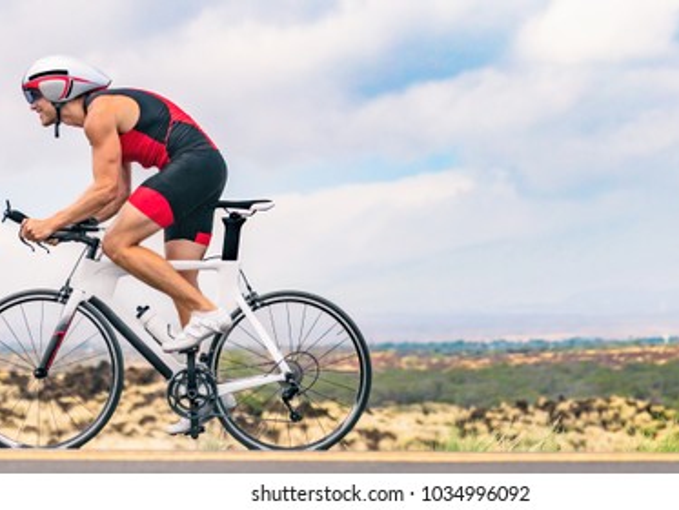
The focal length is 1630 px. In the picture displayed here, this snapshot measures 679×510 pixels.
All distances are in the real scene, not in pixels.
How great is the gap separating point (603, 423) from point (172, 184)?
13.1 feet

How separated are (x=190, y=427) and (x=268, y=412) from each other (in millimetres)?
372

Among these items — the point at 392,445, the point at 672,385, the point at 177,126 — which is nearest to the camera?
the point at 177,126

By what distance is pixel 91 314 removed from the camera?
7.62 metres

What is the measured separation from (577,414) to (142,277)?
153 inches

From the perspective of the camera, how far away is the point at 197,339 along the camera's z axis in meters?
7.55

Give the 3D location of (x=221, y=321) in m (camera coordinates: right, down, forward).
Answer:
(-0.55, 0.31, 7.53)

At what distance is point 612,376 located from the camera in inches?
533

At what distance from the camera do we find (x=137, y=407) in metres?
9.52

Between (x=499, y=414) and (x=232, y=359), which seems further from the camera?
(x=499, y=414)

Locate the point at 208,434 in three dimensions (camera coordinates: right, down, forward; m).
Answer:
(-0.63, 0.87, 7.89)

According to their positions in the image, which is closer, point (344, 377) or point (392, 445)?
point (344, 377)

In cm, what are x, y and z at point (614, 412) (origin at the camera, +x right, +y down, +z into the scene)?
(178, 102, 1050)

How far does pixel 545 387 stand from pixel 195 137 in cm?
651

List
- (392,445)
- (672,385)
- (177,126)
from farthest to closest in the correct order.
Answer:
(672,385)
(392,445)
(177,126)

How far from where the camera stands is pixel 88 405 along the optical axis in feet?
25.8

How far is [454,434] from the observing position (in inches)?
336

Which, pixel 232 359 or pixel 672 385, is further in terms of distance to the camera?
pixel 672 385

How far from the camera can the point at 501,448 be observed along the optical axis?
820 cm

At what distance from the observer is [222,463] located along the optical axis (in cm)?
725

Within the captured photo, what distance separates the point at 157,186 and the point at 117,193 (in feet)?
0.78

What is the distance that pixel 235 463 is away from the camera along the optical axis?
23.8 ft

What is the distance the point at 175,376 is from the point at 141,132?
3.77 feet
